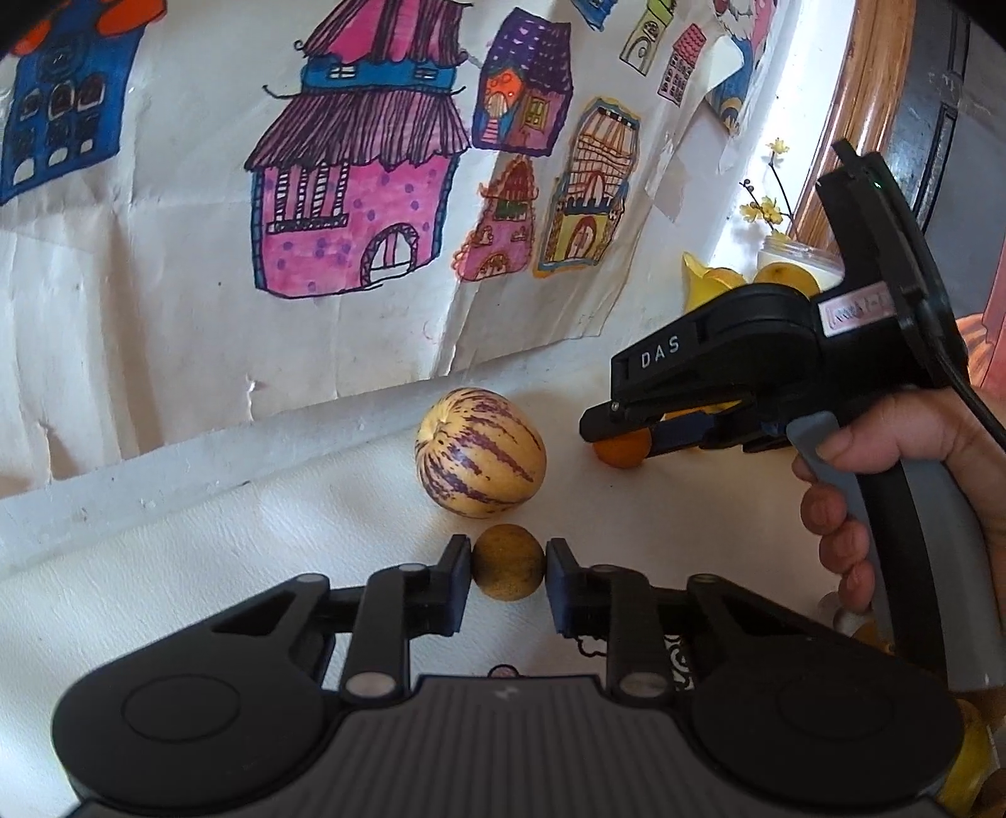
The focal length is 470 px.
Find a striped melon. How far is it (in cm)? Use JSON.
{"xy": [480, 461], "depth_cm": 16.5}
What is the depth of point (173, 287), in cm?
10.0
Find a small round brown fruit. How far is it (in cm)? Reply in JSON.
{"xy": [508, 571], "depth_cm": 14.1}
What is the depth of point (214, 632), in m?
0.067
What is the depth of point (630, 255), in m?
0.309
